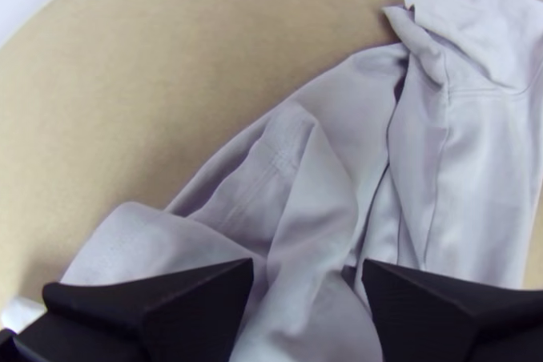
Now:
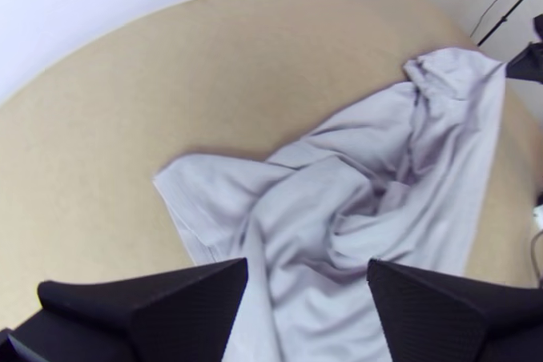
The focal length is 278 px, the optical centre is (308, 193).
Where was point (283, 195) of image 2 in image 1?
hidden
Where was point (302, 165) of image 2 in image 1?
hidden
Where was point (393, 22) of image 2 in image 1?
out of view
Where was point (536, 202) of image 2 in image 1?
out of view
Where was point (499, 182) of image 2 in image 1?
[536, 205]
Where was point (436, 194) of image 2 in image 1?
hidden
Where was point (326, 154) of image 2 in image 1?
hidden
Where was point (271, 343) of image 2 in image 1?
out of view
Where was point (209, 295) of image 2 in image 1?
on the gripper
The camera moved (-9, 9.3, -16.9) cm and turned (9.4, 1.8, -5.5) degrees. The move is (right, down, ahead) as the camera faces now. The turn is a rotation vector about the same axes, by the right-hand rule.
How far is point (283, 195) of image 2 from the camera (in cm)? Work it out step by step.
Match in image 1: hidden, so can't triangulate
Estimated depth ≈ 25.1 cm
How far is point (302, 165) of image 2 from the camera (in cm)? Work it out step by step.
Match in image 1: hidden, so can't triangulate
Estimated depth ≈ 27.2 cm
